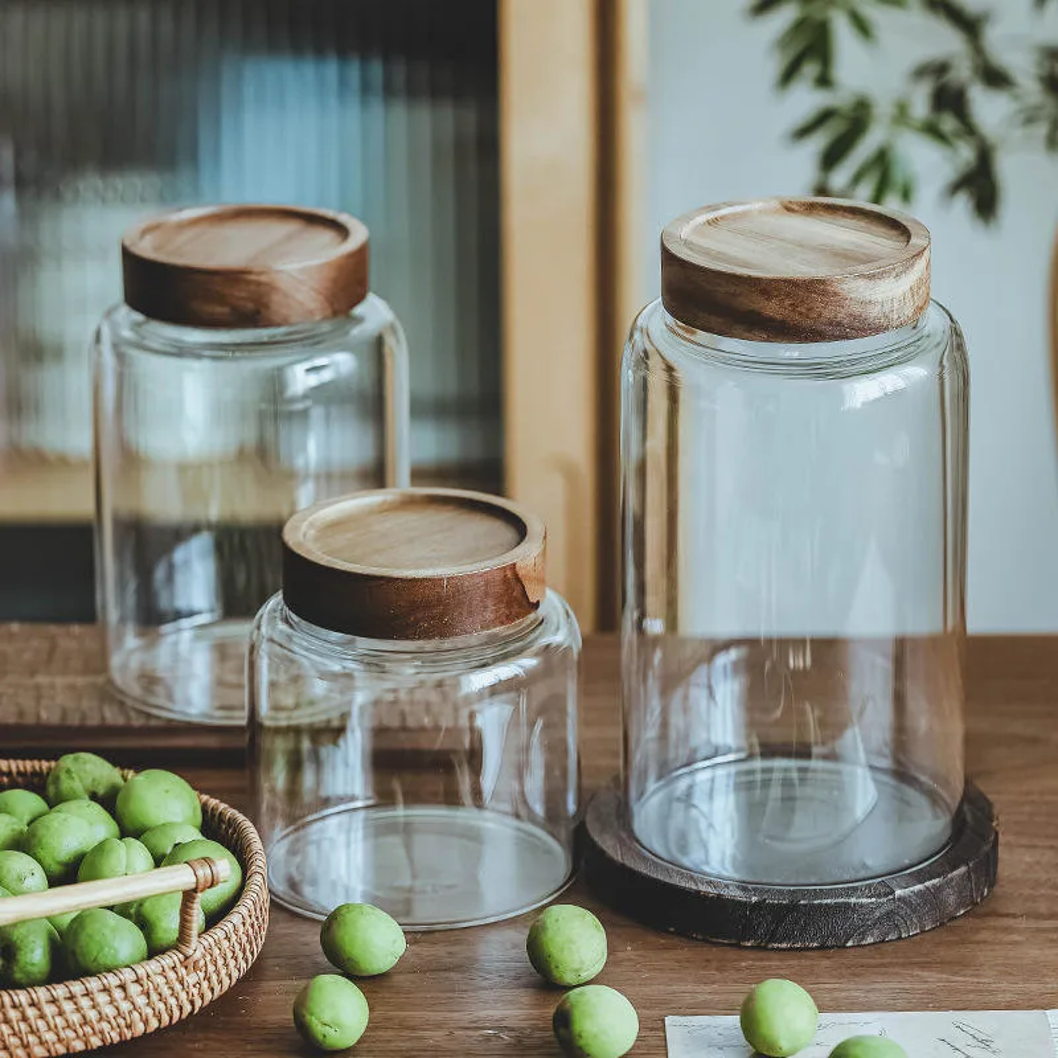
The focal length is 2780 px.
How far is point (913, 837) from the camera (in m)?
1.05
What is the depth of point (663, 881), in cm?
100.2
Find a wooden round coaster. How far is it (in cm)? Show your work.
Position in the image: (790, 906)
Opposite edges: (591, 886), (988, 890)
Size in pixels = √((988 − 591)² + (890 − 886)²) = 397 px
Physical size ≈ 14.2 cm
Depth = focal length × physical size ÷ size in pixels = 2780 × 14.2 ÷ 397 = 99.4 cm
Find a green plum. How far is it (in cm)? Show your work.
Position in the image: (156, 803)
Opposite edges: (117, 807), (197, 799)
Size in pixels = √((197 − 117)² + (807 − 799)²) = 80 px
Physical size ≈ 2.9 cm
Depth = focal length × physical size ÷ size in pixels = 2780 × 2.9 ÷ 80 = 100.8 cm
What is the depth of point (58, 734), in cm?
115.4
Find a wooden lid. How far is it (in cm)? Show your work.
Position in the image: (796, 270)
Opposite edges: (661, 270), (929, 270)
Size in pixels = 929 − 661 = 268 px
Physical size ≈ 9.5 cm
Depth = focal length × physical size ÷ size in pixels = 2780 × 9.5 ÷ 268 = 98.5 cm
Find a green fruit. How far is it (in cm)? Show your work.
Position in the image: (361, 939)
Opposite edges: (320, 927), (404, 952)
Size in pixels = √((404 − 320)² + (952 − 927)²) = 88 px
Physical size ≈ 3.0 cm
Depth = focal length × physical size ÷ size in pixels = 2780 × 3.0 ÷ 88 = 94.8 cm
